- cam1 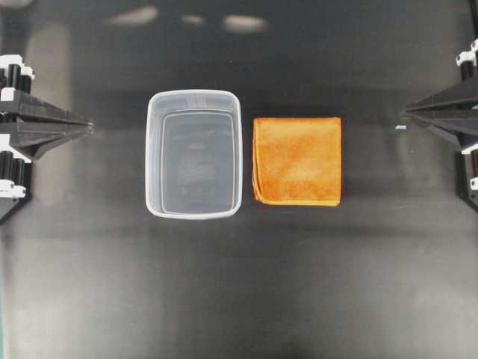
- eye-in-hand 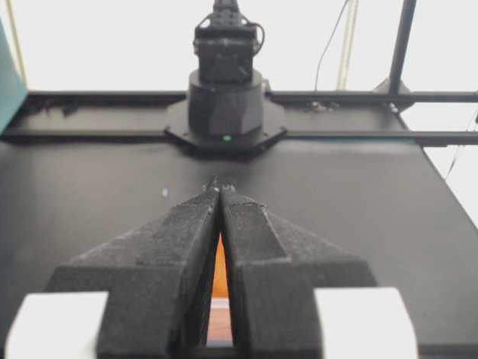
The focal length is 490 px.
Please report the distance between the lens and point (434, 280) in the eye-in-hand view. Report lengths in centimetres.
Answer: Approximately 47.4 cm.
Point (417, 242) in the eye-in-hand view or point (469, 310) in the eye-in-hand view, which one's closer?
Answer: Point (469, 310) in the eye-in-hand view.
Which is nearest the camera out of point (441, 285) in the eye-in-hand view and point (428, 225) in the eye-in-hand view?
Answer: Point (441, 285) in the eye-in-hand view.
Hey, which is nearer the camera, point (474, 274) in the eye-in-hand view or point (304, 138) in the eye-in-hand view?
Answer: Point (474, 274) in the eye-in-hand view.
